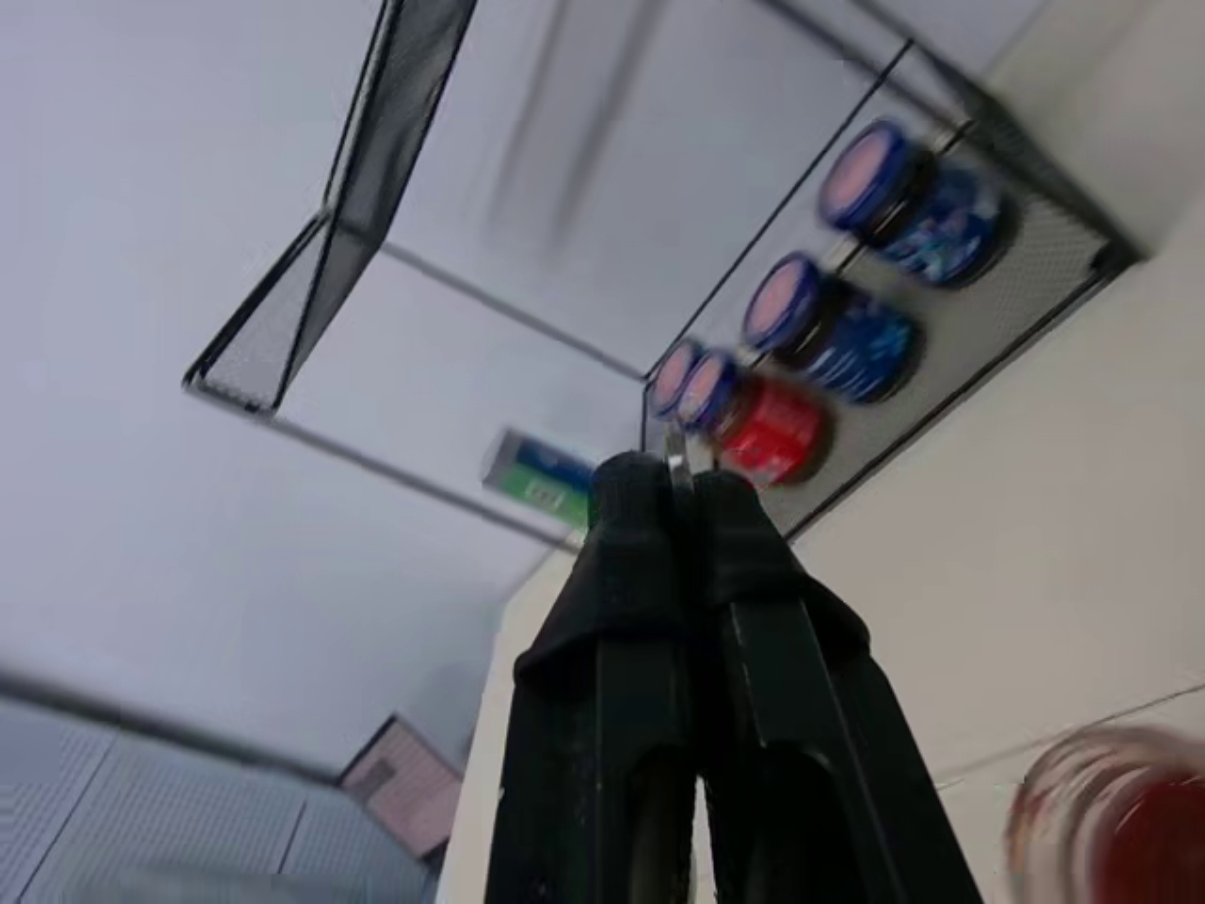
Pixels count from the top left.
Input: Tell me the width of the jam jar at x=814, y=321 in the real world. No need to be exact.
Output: Approximately 5 centimetres.
